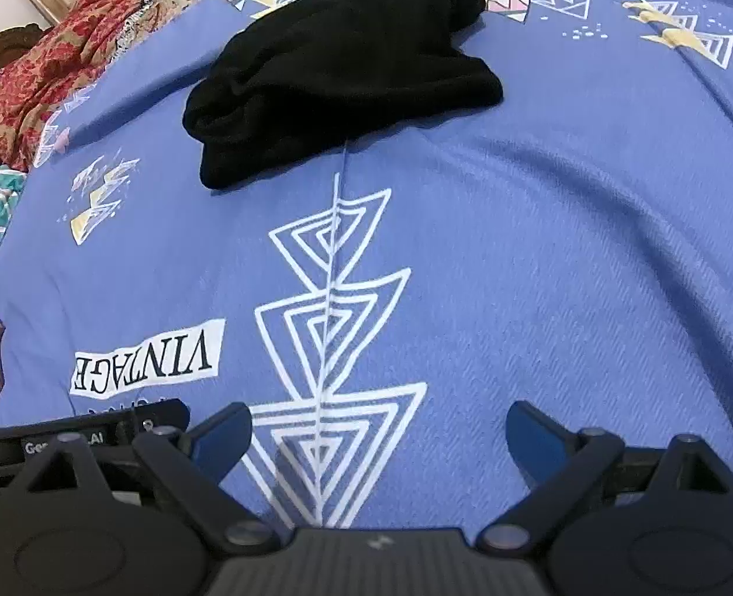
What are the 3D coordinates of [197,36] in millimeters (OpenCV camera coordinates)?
(-241, -372, 511)

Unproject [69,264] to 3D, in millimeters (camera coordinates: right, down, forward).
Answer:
(-290, -35, 357)

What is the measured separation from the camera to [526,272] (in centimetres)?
16.9

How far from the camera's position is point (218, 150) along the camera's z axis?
28.6 cm

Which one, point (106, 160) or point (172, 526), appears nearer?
point (172, 526)

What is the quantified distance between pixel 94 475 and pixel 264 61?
0.284 m

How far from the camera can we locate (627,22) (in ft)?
0.792

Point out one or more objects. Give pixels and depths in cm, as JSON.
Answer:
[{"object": "pants", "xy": [345, 75], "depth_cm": 24.2}]

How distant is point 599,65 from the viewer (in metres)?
0.224

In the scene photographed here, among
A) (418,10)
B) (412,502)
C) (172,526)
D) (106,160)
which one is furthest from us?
(106,160)

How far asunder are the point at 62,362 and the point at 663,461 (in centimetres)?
37.0

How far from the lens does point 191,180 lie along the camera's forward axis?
0.348 m

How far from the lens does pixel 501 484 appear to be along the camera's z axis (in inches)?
5.22

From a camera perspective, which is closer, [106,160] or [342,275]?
[342,275]

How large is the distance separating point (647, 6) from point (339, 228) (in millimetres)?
320

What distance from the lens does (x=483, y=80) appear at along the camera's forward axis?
227 mm

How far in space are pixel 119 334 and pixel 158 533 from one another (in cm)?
26.1

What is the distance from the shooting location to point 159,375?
233 millimetres
